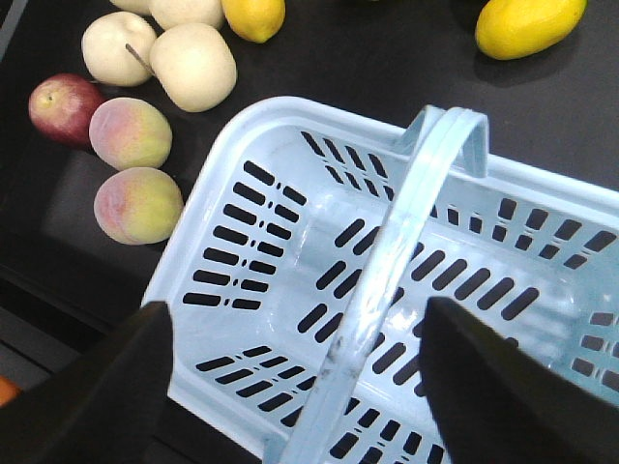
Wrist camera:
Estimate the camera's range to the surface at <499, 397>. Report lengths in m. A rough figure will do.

0.08 metres

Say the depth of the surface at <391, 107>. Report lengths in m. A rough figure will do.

0.44 metres

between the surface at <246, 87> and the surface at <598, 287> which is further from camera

the surface at <246, 87>

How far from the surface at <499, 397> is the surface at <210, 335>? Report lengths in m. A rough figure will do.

0.29 metres

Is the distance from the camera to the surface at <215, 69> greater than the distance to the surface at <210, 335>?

yes

